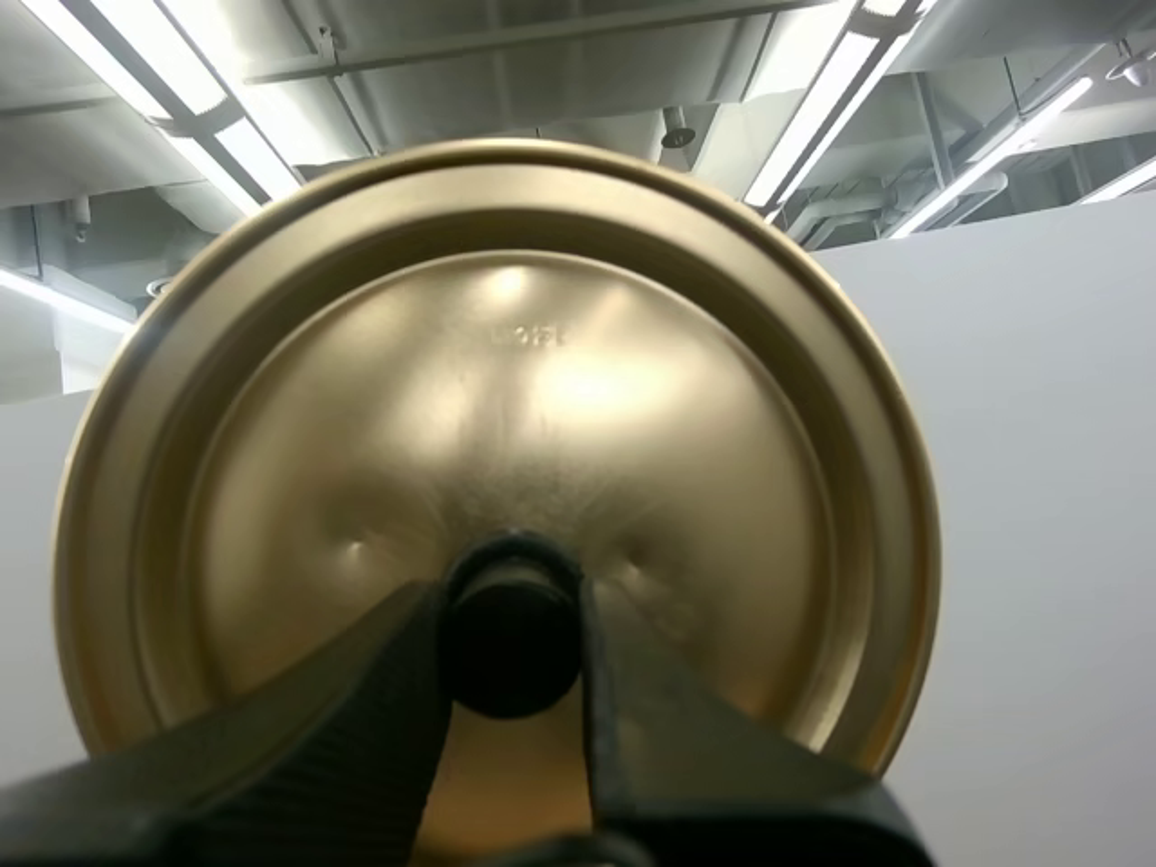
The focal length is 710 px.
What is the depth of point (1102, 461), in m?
0.404
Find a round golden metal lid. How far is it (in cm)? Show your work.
Pixel: (466, 342)
Opposite edges: (79, 441), (924, 460)
Apparent span = √((924 − 79)² + (460 − 441)²) = 845 px
True span ≈ 16.0 cm
Distance = focal length × true span ÷ apparent span = 710 × 16.0 ÷ 845 = 13.4 cm
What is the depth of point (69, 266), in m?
2.964
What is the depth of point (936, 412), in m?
0.415
